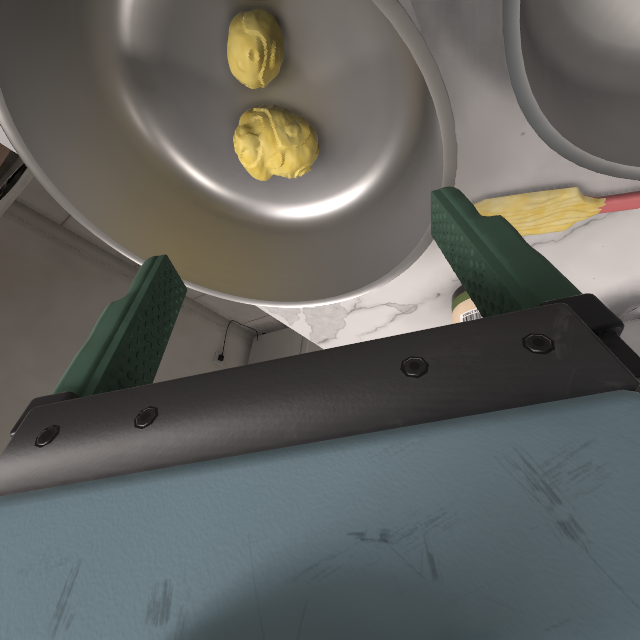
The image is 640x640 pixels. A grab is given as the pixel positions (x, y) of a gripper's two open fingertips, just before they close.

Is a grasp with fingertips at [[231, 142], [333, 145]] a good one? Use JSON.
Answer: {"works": true}

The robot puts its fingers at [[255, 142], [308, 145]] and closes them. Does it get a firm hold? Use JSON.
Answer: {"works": false, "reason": "too_narrow"}

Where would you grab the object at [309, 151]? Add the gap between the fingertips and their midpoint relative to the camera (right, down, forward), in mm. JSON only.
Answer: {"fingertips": [[230, 104], [319, 166]], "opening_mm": 78, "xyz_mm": [-32, -138, 265]}

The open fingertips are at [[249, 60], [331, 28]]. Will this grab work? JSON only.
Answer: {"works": false, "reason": "finger_hits_object"}

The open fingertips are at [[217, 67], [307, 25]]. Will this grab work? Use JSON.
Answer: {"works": true}

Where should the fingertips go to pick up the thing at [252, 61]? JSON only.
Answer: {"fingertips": [[213, 12], [297, 72]]}

